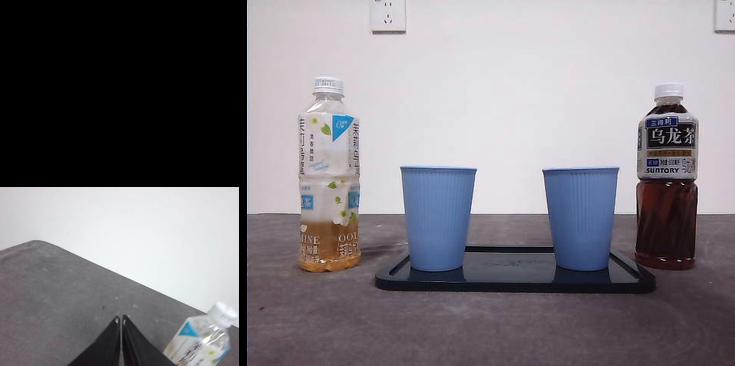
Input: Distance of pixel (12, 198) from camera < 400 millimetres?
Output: no
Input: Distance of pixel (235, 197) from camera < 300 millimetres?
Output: no
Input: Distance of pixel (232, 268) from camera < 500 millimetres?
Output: no
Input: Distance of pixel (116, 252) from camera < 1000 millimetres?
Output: yes
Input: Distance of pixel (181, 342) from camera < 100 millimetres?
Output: no
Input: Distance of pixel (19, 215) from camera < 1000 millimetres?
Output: yes
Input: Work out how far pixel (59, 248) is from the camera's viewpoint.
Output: 754 millimetres
